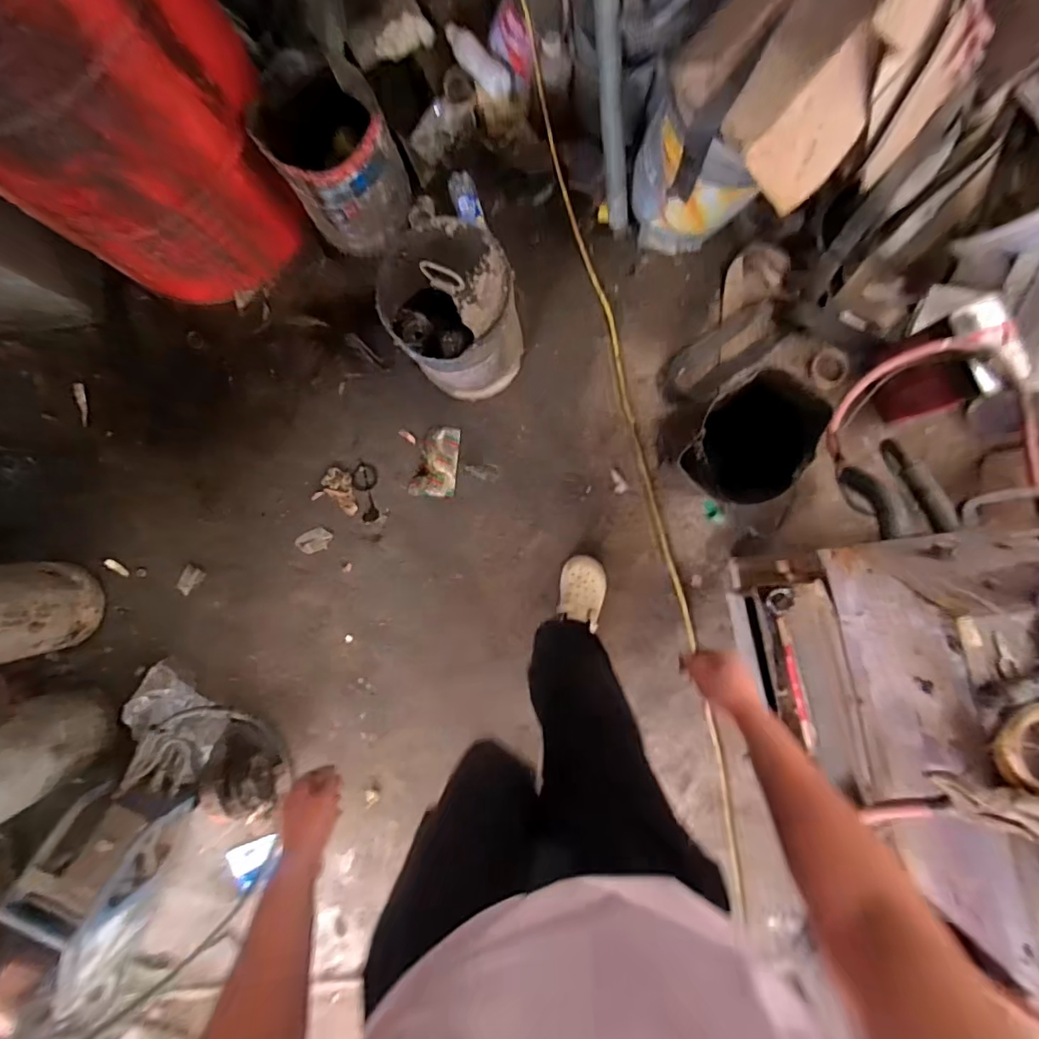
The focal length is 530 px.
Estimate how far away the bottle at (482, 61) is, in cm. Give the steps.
Edges: (445, 29), (510, 95)
Physical span ≈ 21.2 cm
Span in the image = √((510 - 445)² + (95 - 29)²) = 93 px
Distance from the camera = focal length × physical span / span in the image = 530 × 21.2 / 93 = 120.8 cm
